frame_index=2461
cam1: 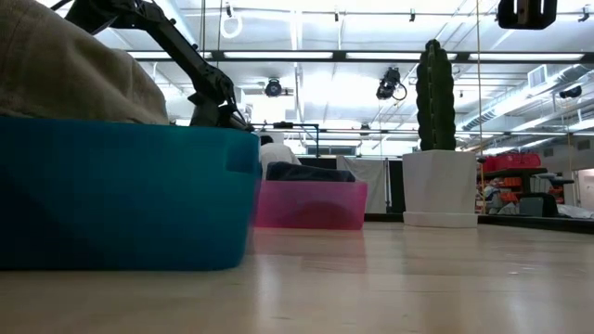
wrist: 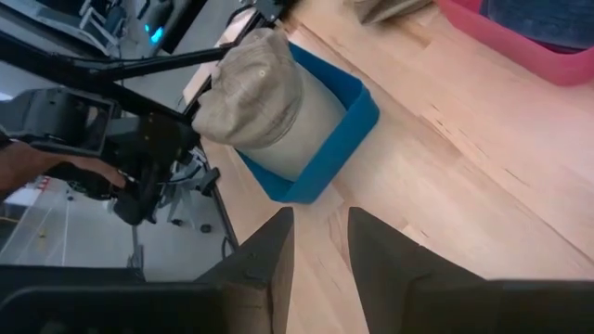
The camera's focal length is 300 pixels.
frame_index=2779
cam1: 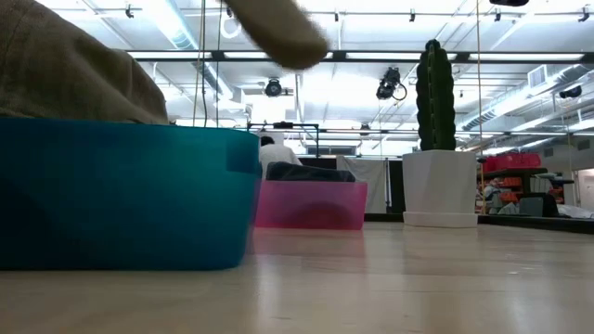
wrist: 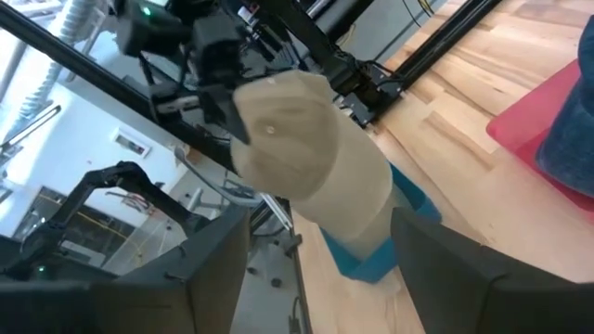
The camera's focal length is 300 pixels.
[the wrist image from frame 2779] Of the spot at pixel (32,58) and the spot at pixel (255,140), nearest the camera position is the spot at pixel (255,140).
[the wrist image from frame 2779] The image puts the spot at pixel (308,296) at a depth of 615 millimetres.
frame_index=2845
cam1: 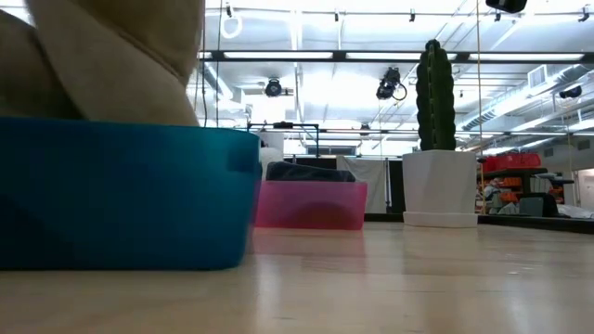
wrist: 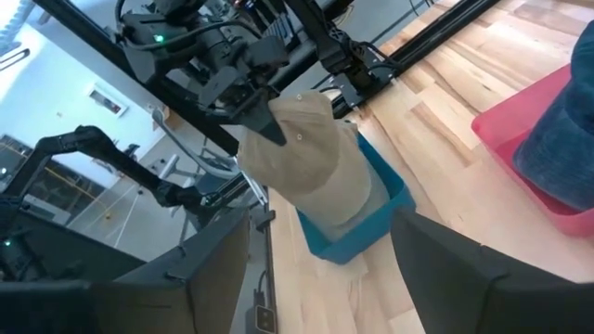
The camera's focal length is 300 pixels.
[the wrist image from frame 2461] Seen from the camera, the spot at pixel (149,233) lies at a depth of 2494 millimetres.
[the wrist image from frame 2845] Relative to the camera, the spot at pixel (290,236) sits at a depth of 649 millimetres.
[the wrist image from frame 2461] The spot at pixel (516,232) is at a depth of 275 millimetres.
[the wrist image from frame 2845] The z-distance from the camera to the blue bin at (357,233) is 477 millimetres.
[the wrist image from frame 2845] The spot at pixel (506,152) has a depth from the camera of 439 millimetres.
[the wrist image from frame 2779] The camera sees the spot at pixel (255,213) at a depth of 950 millimetres.
